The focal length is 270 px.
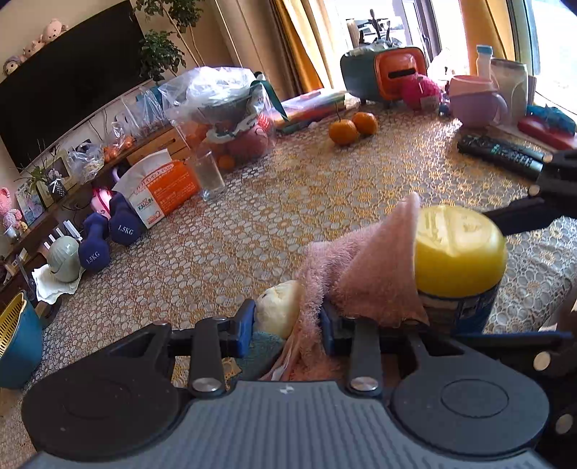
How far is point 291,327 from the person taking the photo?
12.6 cm

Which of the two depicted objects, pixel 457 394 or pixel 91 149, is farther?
pixel 91 149

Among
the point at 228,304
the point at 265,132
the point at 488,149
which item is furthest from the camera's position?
the point at 265,132

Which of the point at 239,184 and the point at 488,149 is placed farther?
the point at 239,184

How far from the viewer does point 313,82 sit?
138.6 cm

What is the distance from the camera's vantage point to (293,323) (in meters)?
0.126

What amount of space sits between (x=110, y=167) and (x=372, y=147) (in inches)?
58.93

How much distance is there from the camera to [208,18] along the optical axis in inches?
49.99

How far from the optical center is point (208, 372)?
6.3 centimetres

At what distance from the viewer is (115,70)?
118.8cm

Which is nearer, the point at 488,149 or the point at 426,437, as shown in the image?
the point at 426,437

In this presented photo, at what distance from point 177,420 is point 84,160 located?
1605 mm

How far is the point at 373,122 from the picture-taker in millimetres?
442

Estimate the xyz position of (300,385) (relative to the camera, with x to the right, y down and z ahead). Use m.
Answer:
(0.004, 0.035, 0.059)

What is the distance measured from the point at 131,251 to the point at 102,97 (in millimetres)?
1518

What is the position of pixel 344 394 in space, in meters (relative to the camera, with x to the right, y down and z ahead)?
(0.014, 0.036, 0.055)

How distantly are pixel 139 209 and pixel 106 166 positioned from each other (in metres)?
1.234

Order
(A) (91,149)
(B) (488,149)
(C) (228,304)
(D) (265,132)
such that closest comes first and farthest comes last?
(C) (228,304)
(B) (488,149)
(D) (265,132)
(A) (91,149)

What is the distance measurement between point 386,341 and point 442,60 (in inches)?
115.30

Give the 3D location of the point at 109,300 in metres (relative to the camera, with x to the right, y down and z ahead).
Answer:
(-0.259, 0.087, 0.330)

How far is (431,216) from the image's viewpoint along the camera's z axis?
103 millimetres

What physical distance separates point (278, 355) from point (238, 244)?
0.226m

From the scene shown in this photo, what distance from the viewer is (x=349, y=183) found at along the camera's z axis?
361 millimetres
